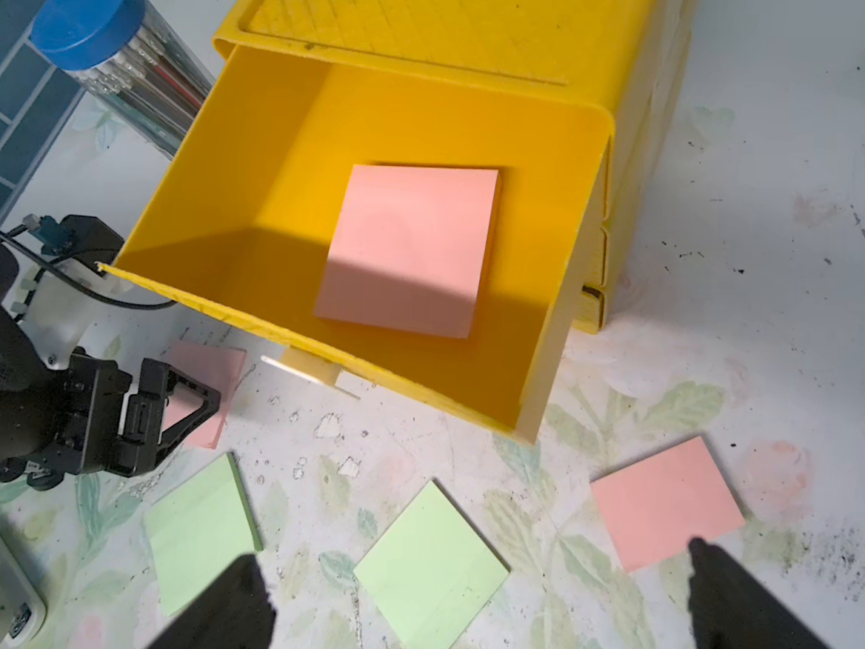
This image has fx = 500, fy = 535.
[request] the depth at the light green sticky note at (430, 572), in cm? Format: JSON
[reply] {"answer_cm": 33.0}
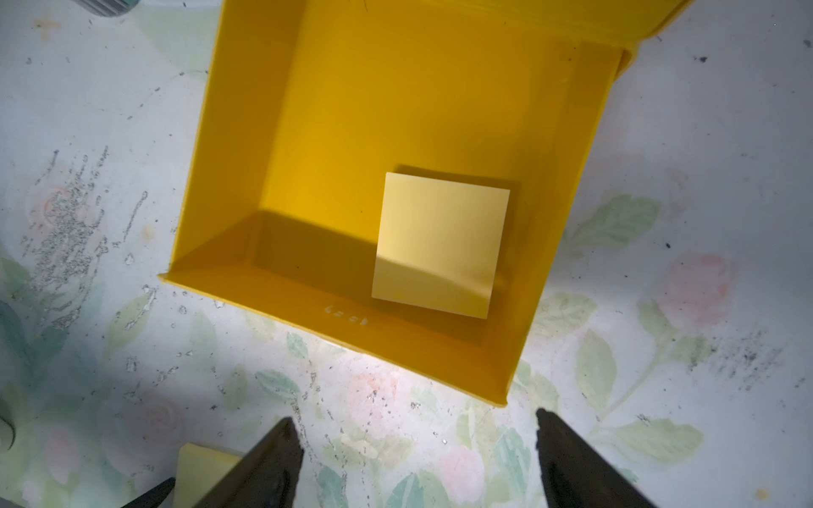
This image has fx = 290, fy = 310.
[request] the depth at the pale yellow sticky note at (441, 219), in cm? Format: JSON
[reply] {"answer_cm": 18.1}
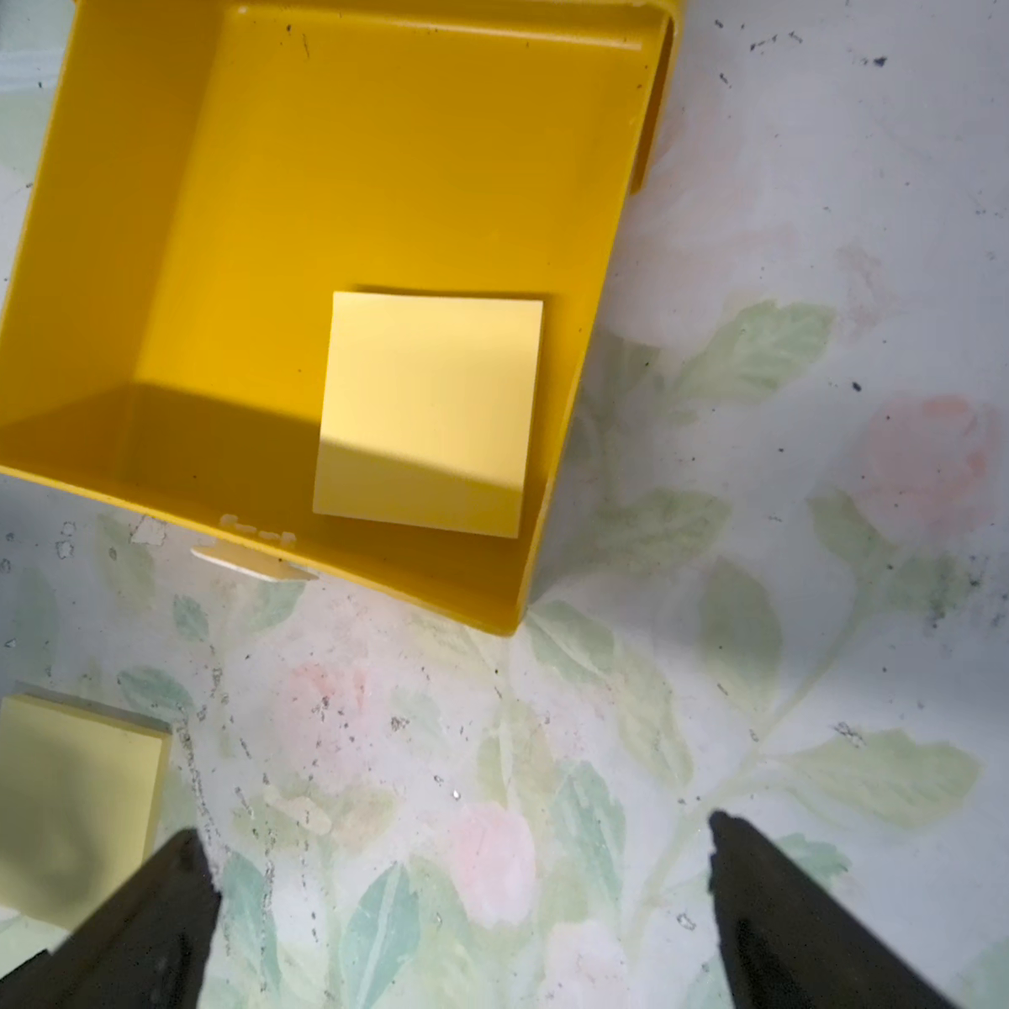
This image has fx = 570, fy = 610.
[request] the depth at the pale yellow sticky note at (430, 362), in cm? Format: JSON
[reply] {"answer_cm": 20.4}
